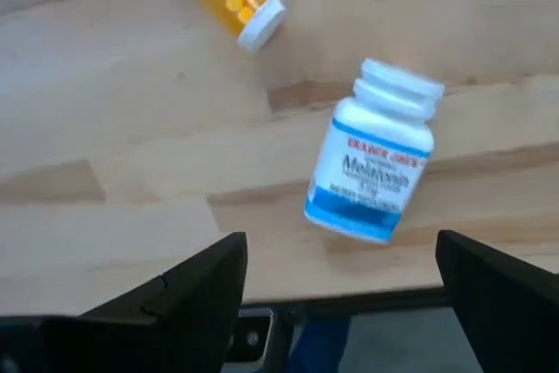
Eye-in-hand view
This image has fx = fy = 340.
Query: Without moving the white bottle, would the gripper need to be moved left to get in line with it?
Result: No.
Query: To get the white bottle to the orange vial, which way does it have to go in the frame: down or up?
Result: Up.
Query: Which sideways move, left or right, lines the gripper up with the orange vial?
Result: Left.
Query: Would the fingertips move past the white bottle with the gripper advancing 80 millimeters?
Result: Yes.
